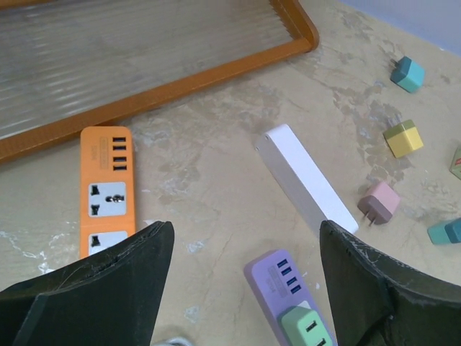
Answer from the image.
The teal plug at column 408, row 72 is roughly 0.053m across.
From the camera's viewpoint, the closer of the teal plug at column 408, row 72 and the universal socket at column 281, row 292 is the universal socket.
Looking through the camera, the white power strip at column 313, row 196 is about 0.354m away.
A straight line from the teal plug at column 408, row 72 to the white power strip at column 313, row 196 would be 0.301m long.
